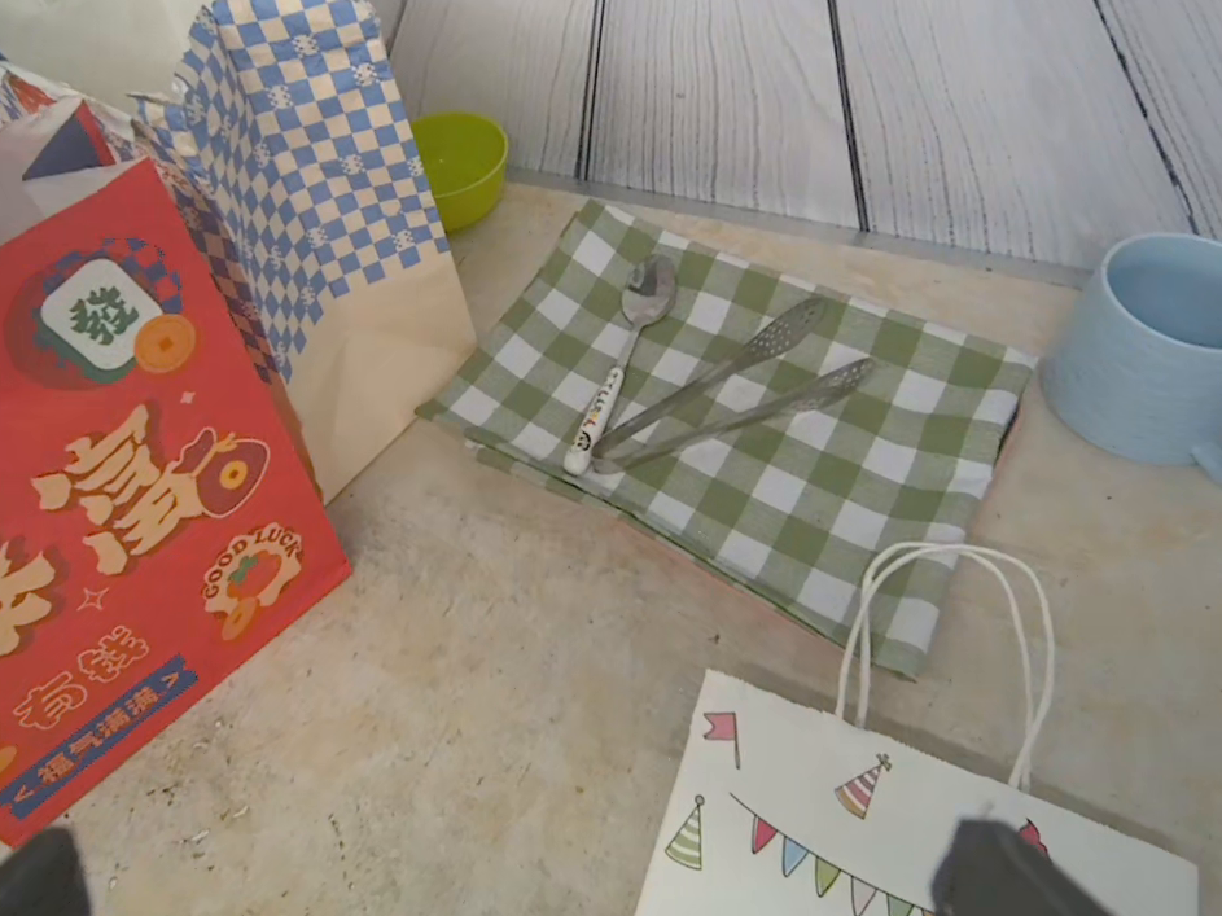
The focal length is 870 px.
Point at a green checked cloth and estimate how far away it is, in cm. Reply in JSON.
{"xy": [787, 498], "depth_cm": 48.3}
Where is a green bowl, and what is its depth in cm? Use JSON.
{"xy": [467, 189], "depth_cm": 63.5}
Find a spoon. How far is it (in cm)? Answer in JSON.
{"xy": [648, 292], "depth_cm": 58.6}
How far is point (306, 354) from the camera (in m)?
0.480
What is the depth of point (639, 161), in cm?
67.3
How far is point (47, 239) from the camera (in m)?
0.313
